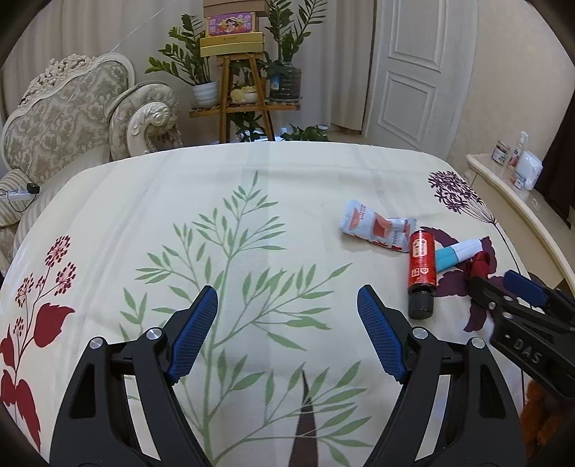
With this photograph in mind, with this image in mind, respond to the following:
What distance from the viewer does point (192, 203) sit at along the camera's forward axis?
218mm

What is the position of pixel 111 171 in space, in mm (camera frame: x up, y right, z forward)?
(105, -307, 284)

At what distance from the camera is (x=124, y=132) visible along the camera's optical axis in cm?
60.8

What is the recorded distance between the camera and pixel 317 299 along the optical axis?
0.487 ft

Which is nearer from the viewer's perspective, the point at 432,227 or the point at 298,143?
the point at 432,227

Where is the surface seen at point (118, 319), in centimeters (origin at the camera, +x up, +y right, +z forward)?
(-6.8, -13.2, 12.4)

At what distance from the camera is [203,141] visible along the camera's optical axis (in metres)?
1.408

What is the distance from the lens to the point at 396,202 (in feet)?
0.739

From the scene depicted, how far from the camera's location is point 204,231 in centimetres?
19.1

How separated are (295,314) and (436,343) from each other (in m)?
0.095

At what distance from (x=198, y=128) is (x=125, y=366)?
158.7 centimetres

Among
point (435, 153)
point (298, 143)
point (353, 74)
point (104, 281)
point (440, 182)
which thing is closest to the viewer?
point (104, 281)

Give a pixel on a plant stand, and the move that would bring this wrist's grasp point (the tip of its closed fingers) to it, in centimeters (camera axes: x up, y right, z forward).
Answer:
(237, 72), offset (88.3, -27.4, 80.4)

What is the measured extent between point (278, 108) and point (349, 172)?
0.916m

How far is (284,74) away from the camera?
2.858 feet

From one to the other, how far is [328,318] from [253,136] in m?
1.157

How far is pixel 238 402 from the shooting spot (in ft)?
0.322

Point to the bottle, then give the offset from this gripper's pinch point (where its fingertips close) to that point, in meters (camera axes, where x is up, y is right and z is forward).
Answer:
[421, 268], offset (0.008, 0.099, 0.011)

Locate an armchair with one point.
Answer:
[79,119]

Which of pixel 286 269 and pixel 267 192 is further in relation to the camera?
pixel 267 192
